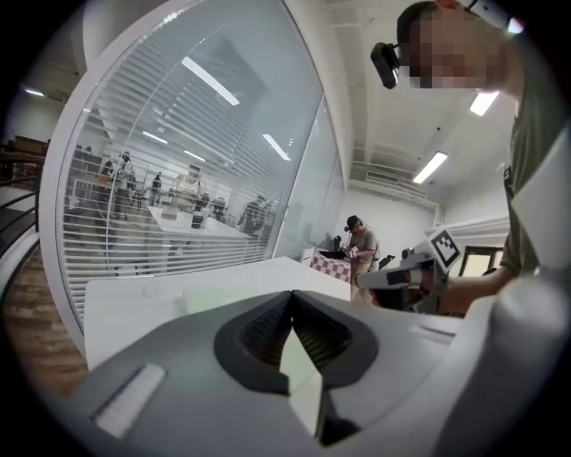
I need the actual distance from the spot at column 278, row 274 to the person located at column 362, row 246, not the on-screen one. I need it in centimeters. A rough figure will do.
Approx. 156 centimeters.

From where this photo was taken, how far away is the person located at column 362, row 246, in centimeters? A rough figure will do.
Approx. 180 centimeters.

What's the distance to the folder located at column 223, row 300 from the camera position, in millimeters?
Approx. 365 millimeters.

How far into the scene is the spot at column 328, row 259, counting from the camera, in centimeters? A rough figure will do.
Approx. 168 centimeters.

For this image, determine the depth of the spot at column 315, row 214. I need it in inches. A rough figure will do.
Approx. 67 inches.

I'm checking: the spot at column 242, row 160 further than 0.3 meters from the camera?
Yes.

